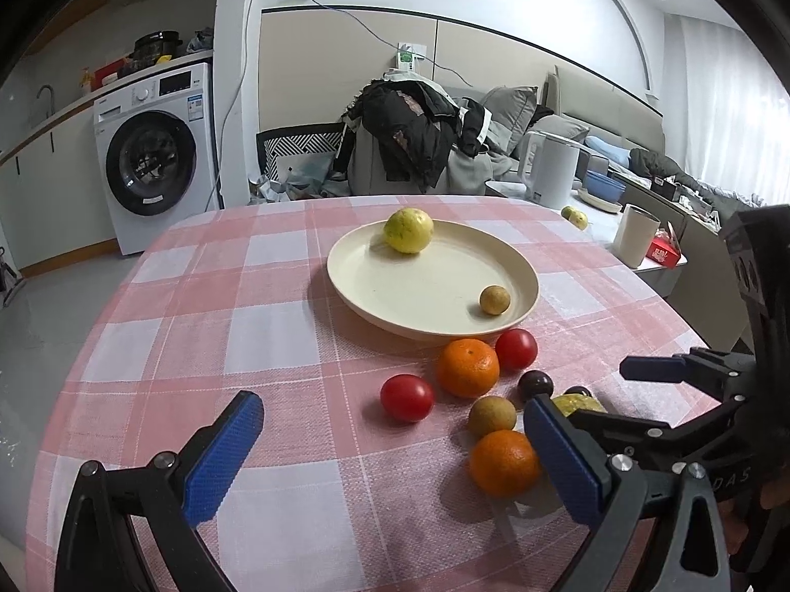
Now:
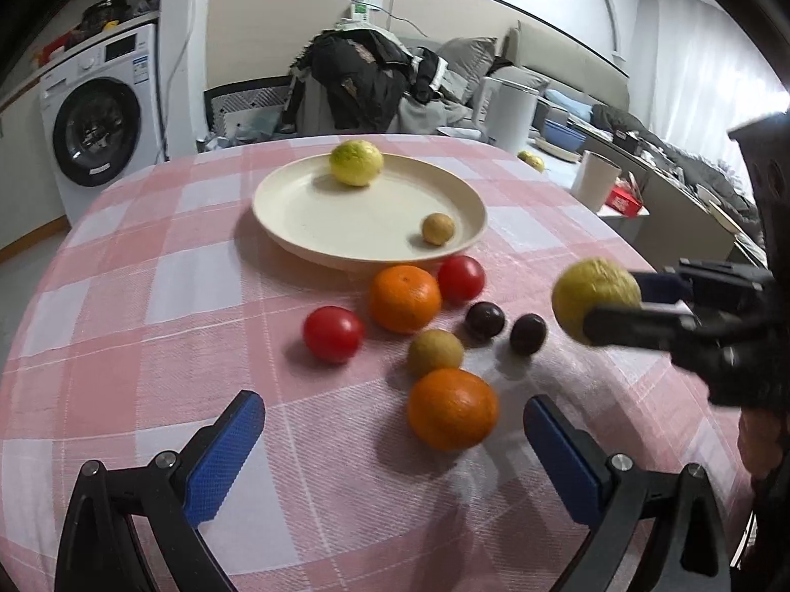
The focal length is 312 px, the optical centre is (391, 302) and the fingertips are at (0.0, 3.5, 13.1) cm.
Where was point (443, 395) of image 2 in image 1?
[499, 451]
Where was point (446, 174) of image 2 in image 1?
[500, 243]
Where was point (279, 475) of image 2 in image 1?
[355, 515]
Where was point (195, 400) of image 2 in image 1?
[276, 447]
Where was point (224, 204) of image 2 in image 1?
[293, 261]
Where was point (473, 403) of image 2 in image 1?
[524, 458]
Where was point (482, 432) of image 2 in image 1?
[531, 482]
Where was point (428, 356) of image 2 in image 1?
[487, 419]
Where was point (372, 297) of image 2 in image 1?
[441, 367]
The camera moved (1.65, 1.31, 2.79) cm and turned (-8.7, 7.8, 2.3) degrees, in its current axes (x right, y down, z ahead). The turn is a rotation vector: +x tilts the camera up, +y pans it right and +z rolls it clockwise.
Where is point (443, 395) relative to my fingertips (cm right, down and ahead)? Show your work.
Match in image 1: (499, 451)
Lens distortion: too large to triangulate
Depth by eye: about 12.1 cm
Right of the camera: about 2.1 cm
Down from the camera: about 3.8 cm
Offset = (right, down, depth) - fingertips = (2.1, 3.8, 12.1) - (0.0, 3.5, 13.1) = (2.1, 0.3, -1.0) cm
Would closing now pinch that exact spot? maybe
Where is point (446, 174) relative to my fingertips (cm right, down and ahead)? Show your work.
Match in image 1: (500, 243)
Lens distortion: too large to triangulate
Depth by eye: about 29.8 cm
Right of the camera: about 5.6 cm
Down from the camera: about -13.2 cm
Offset = (right, down, depth) - fingertips = (5.6, -13.2, 29.8) - (0.0, 3.5, 13.1) = (5.6, -16.7, 16.7) cm
Would closing now pinch that exact spot? no
